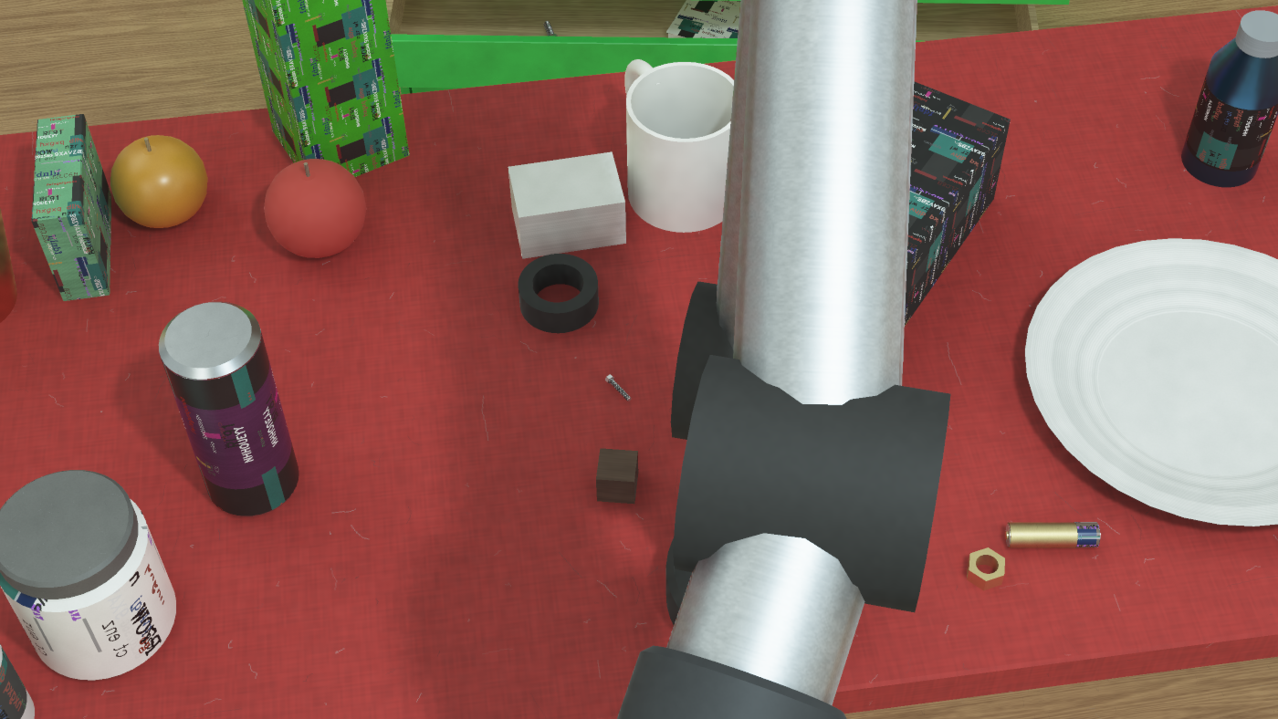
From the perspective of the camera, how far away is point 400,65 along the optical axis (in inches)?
79.09

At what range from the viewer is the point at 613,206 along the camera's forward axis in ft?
3.644

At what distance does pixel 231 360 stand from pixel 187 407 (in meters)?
0.043

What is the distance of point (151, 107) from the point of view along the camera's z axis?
7.504 feet

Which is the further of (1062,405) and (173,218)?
(173,218)

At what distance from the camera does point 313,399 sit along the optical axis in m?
1.061

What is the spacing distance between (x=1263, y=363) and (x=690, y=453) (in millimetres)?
619

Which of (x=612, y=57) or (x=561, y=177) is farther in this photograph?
(x=612, y=57)

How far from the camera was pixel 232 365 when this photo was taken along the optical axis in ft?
2.977

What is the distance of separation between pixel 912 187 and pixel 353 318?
35.5cm

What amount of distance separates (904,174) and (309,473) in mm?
534

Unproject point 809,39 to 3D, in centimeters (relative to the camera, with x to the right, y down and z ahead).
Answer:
(5.6, -10.6, 58.4)

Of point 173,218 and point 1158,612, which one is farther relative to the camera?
point 173,218

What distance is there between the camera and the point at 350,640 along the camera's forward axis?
955 millimetres

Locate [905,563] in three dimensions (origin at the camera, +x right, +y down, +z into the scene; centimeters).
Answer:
(8.4, 6.5, 55.8)

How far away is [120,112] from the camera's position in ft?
7.484

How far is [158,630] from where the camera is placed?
36.95 inches
